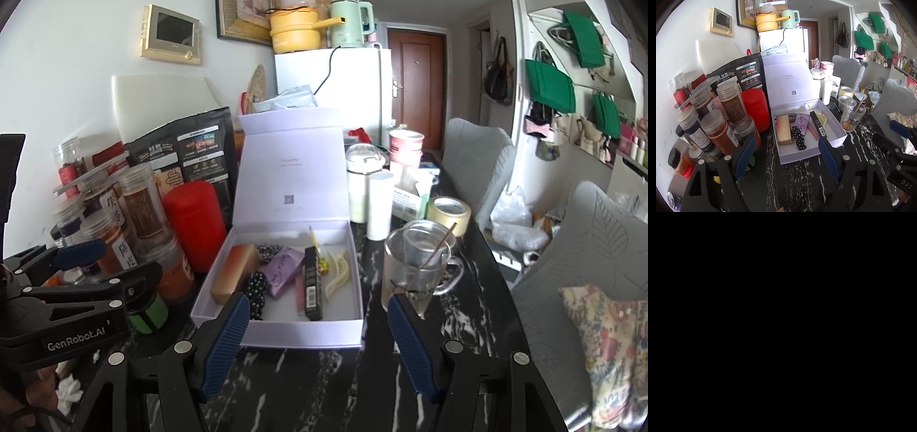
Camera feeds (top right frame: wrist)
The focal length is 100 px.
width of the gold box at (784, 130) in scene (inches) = 1.8
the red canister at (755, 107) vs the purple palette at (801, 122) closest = red canister
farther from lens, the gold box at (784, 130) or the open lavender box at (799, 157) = gold box
